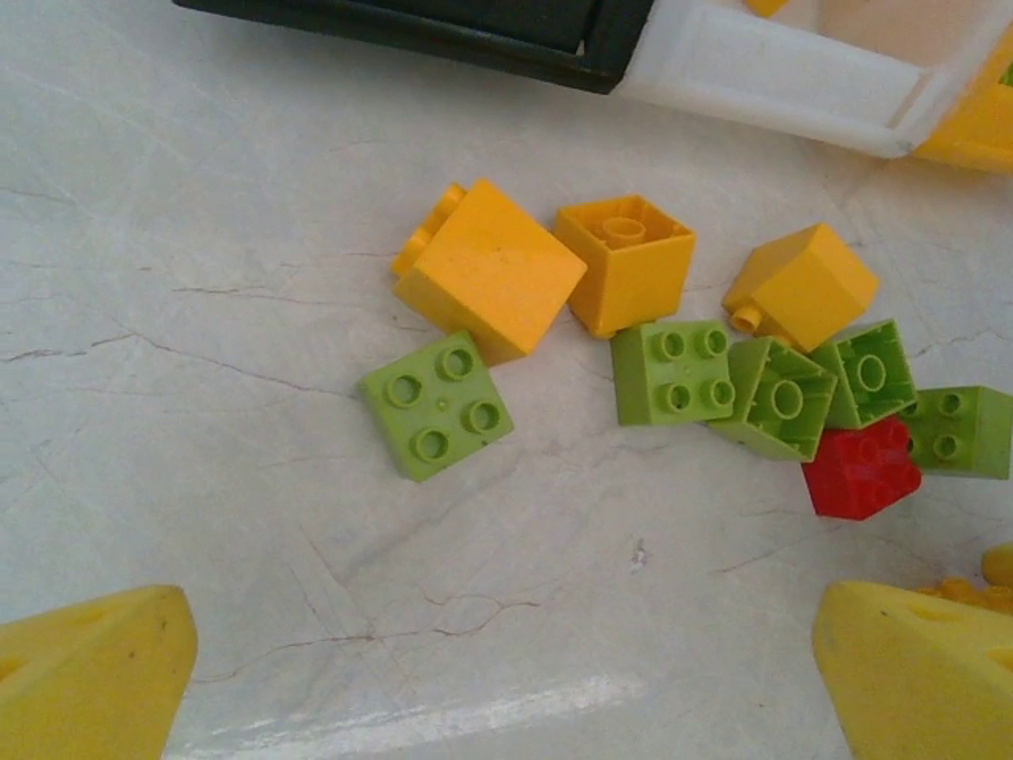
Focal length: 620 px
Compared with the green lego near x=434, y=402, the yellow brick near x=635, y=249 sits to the right in the photo.
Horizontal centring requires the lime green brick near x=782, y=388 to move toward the left.
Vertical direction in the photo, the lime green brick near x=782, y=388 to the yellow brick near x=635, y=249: up.
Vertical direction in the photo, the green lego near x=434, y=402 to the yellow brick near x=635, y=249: up.
